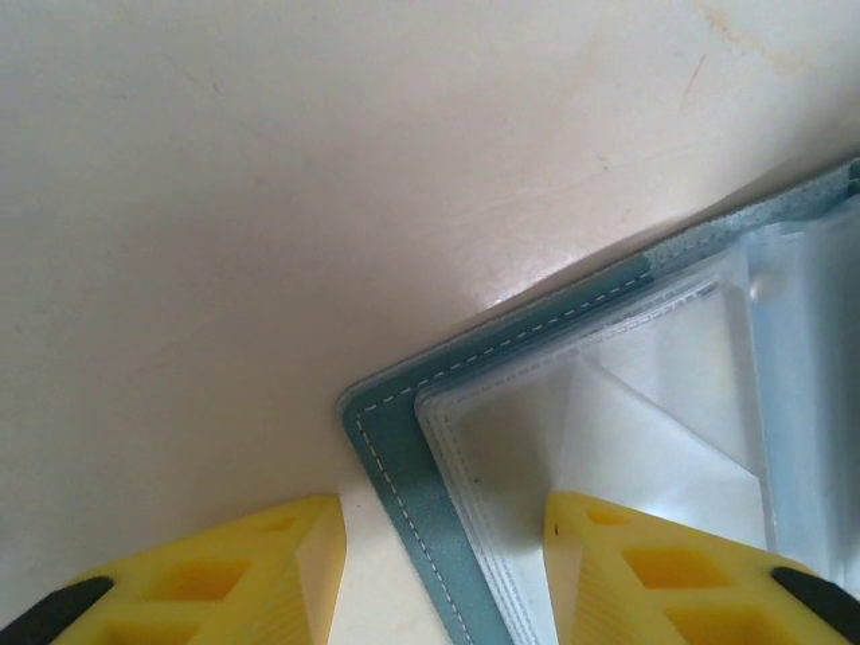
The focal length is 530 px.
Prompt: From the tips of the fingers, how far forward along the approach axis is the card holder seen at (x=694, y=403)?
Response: Around 17 millimetres.

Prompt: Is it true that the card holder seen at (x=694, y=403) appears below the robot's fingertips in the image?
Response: No.

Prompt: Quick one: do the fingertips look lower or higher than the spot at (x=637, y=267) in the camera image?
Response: Lower.

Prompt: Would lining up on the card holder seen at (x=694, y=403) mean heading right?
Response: Yes.

